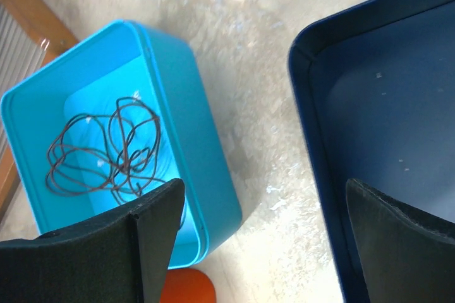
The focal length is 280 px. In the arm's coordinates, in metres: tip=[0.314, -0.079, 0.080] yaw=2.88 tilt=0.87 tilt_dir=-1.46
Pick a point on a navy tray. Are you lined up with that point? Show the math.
Navy tray: at (410, 67)
Spot straight below the gripper: (301, 166)
Offset right in the image ≈ 0.074 m
Offset up in the image ≈ 0.069 m
Image right, in the arm's axes = (cos(yaw), sin(yaw)) = (cos(2.88), sin(2.88)) = (-0.966, 0.259)
Image up, in the arm's axes = (-sin(yaw), cos(yaw)) = (-0.259, -0.966)
Move = offset right · image right + offset up · image up = 0.074 · (-0.966, 0.259) + 0.069 · (-0.259, -0.966) = (-0.089, -0.047) m
Target = tip + move = (0.314, -0.079) + (-0.089, -0.047) = (0.225, -0.126) m
Length of the move = √((-0.089)² + (-0.047)²) = 0.101 m
Lined up (within 0.02 m)? 0.101 ≥ 0.02, so no
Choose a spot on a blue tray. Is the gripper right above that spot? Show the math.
Blue tray: at (131, 61)
Spot straight below the gripper: (301, 166)
Offset right in the image ≈ -0.166 m
Offset up in the image ≈ 0.093 m
Image right, in the arm's axes = (cos(yaw), sin(yaw)) = (cos(2.88), sin(2.88)) = (-0.966, 0.259)
Image up, in the arm's axes = (-sin(yaw), cos(yaw)) = (-0.259, -0.966)
Move = offset right · image right + offset up · image up = -0.166 · (-0.966, 0.259) + 0.093 · (-0.259, -0.966) = (0.136, -0.133) m
Target = tip + move = (0.314, -0.079) + (0.136, -0.133) = (0.450, -0.212) m
Length of the move = √(0.136² + (-0.133)²) = 0.190 m
Lined up (within 0.02 m)? 0.190 ≥ 0.02, so no
